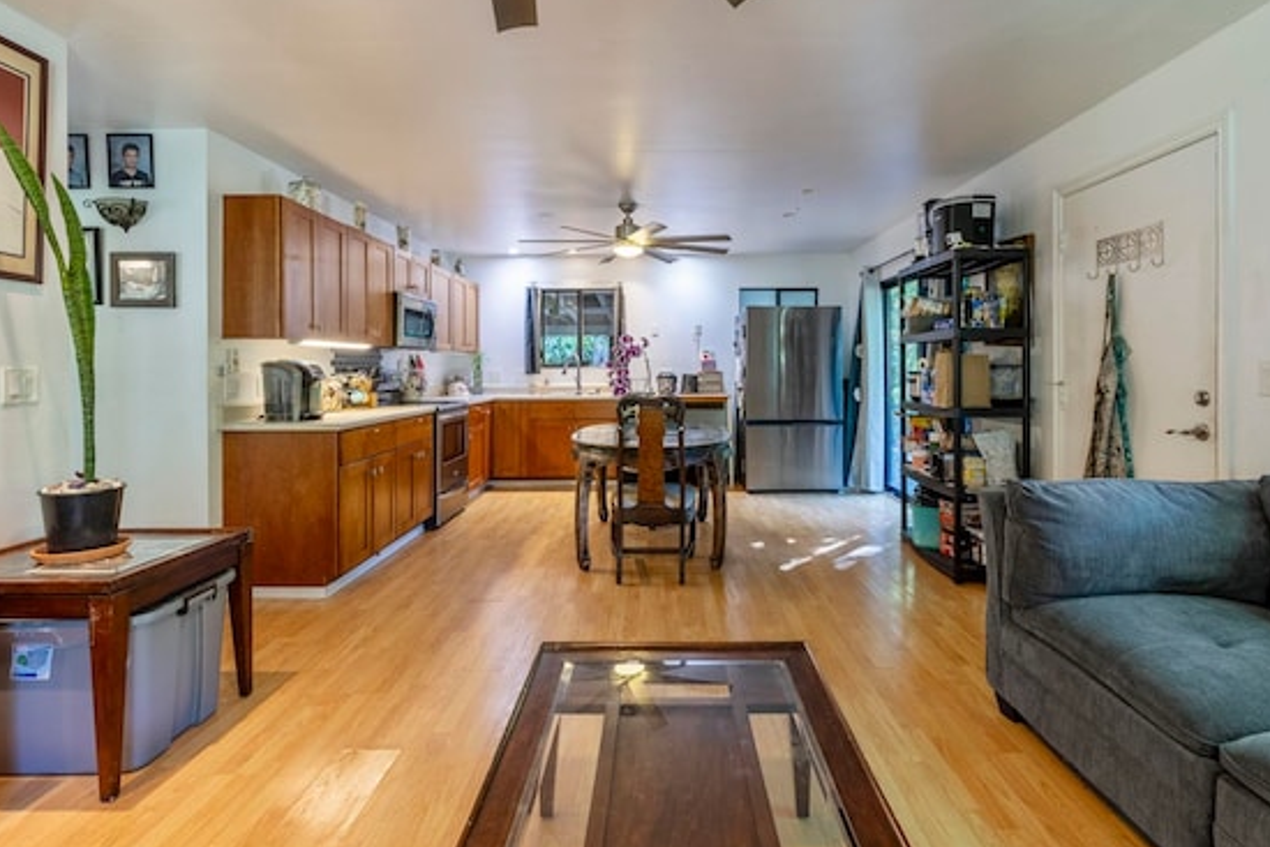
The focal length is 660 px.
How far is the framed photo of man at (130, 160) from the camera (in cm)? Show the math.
Edge pixels: (130, 132), (130, 189)
Real size ≈ 28.0 cm
Size in pixels = 189 - 132 = 57 px
Depth = focal length × real size / size in pixels = 660 × 28.0 / 57 = 324.2 cm
